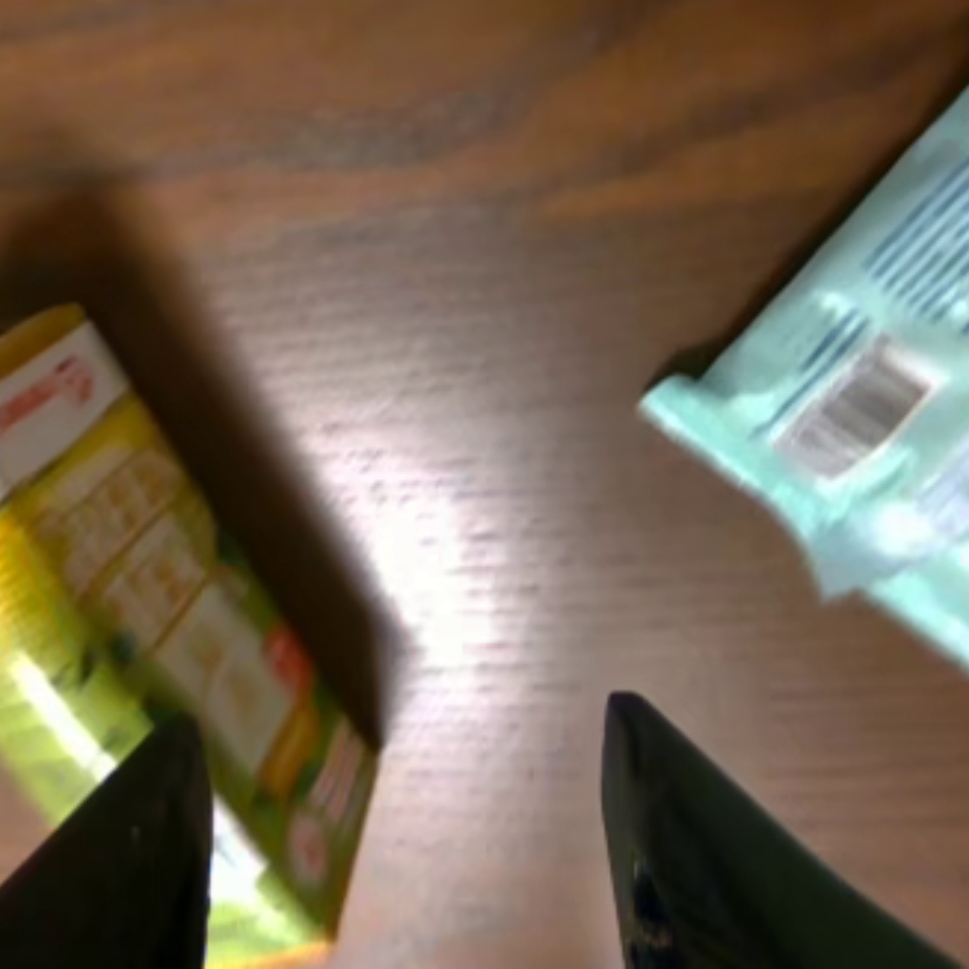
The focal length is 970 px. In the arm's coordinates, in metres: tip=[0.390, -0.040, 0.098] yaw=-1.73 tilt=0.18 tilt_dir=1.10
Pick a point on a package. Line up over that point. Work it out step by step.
Package: at (7, 511)
Spot straight below the gripper: (478, 405)
Offset right in the picture ≈ -0.078 m
Offset up in the picture ≈ -0.007 m
Picture right, in the arm's axes = (cos(yaw), sin(yaw)) = (cos(-1.73), sin(-1.73)) = (-0.159, -0.987)
Picture up, in the arm's axes = (-sin(yaw), cos(yaw)) = (0.987, -0.159)
Move = offset right × picture right + offset up × picture up = -0.078 × (-0.159, -0.987) + (-0.007) × (0.987, -0.159) = (0.005, 0.078) m
Target = tip + move = (0.390, -0.040) + (0.005, 0.078) = (0.395, 0.038) m
Length of the move = √(0.005² + 0.078²) = 0.078 m
Lined up before moving (within 0.02 m)? 0.078 ≥ 0.02, so no
